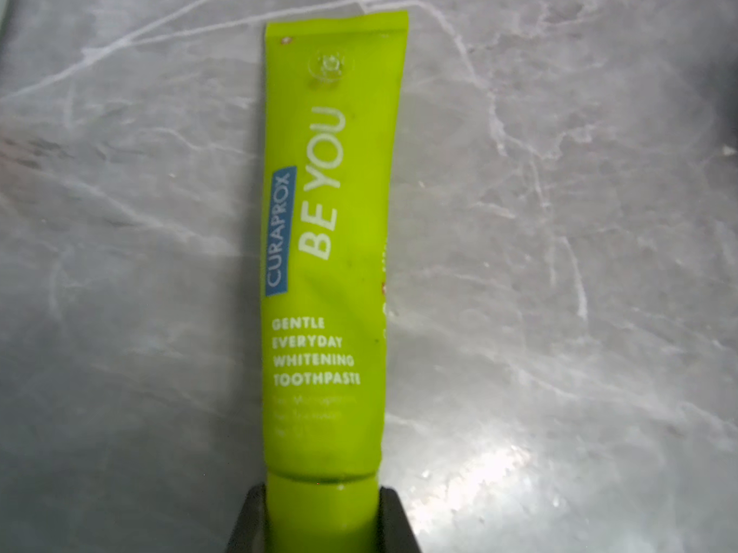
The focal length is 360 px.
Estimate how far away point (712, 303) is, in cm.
12.9
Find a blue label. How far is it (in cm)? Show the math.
Pixel: (283, 181)
Opposite edges: (274, 295), (284, 168)
Apparent span = √((284 − 274)² + (295 − 168)²) = 127 px
True span ≈ 3.2 cm
Depth = focal length × true span / apparent span = 360 × 3.2 / 127 = 9.1 cm
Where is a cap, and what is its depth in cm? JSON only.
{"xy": [323, 537], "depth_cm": 8.1}
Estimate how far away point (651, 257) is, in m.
0.129
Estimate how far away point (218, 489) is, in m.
0.100
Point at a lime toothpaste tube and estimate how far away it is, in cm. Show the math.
Pixel: (333, 61)
Opposite edges: (261, 305), (385, 307)
Apparent span = √((385 − 261)² + (307 − 305)²) = 124 px
True span ≈ 3.2 cm
Depth = focal length × true span / apparent span = 360 × 3.2 / 124 = 9.3 cm
